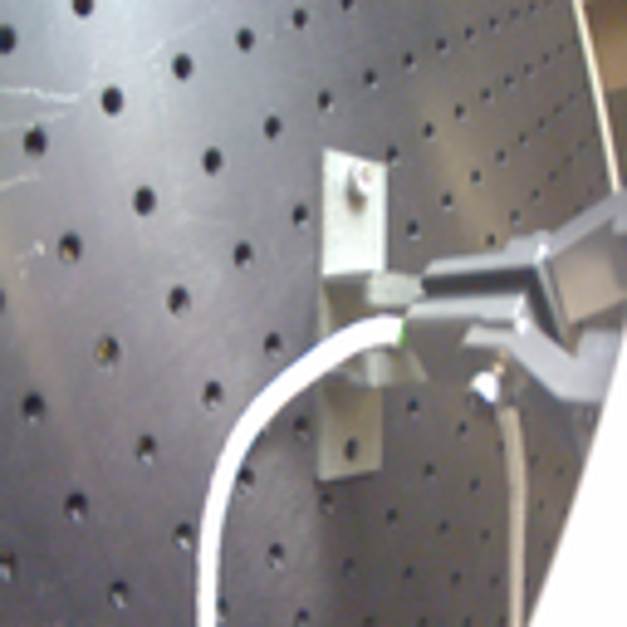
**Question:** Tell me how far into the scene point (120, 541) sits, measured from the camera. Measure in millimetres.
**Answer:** It's 138 millimetres away.

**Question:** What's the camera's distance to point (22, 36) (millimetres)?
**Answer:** Maybe 119 millimetres.

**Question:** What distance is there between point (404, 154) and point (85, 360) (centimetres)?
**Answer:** Somewhere around 13.5 centimetres.

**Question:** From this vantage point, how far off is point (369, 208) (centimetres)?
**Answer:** It's 18.8 centimetres away.

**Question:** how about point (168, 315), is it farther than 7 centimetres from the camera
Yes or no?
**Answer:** yes

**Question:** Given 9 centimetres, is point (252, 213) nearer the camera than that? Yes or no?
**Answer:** no

